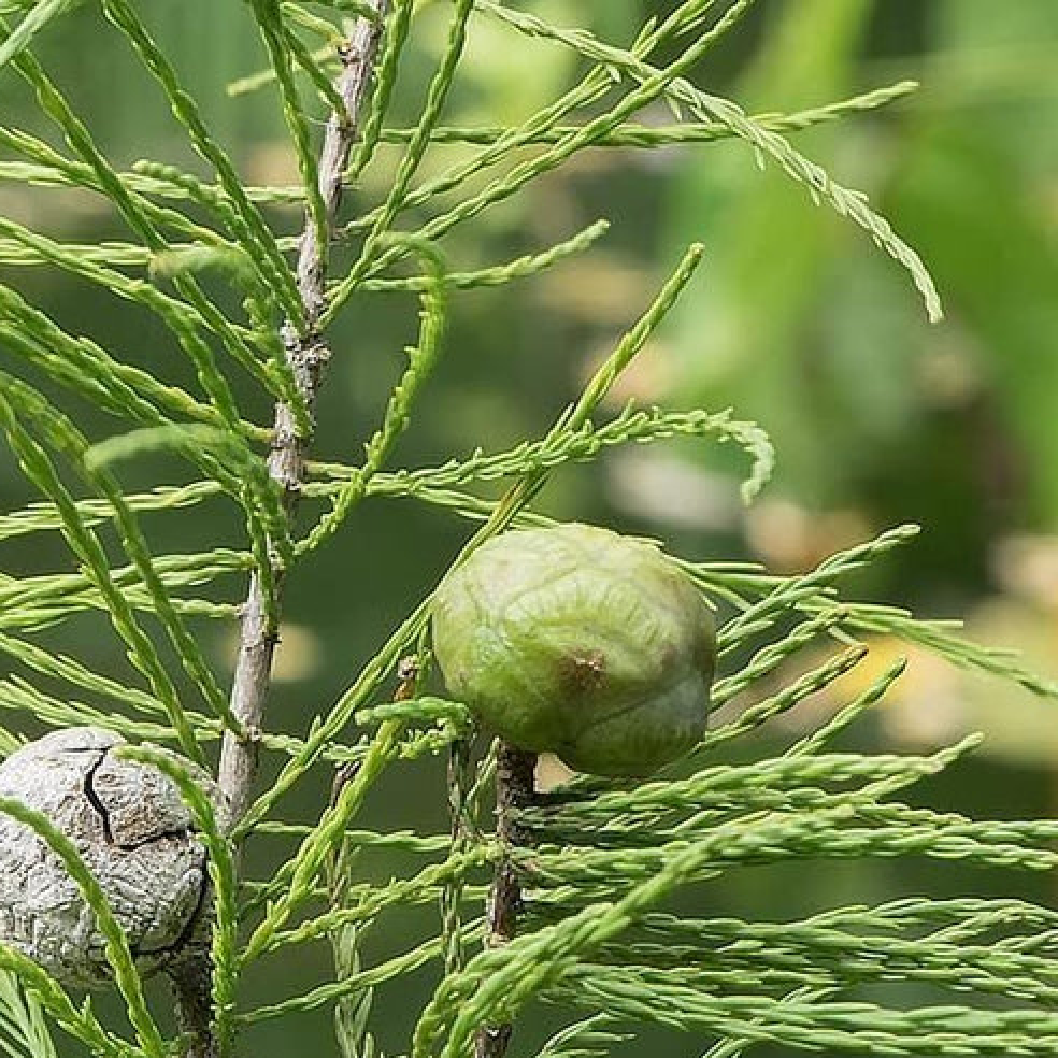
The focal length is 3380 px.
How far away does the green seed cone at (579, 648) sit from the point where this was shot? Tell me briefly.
28.7 cm.
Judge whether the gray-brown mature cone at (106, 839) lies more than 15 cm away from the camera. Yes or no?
yes
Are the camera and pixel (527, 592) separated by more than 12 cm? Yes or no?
yes
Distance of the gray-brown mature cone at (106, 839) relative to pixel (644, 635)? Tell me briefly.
Somewhere around 5.5 cm.
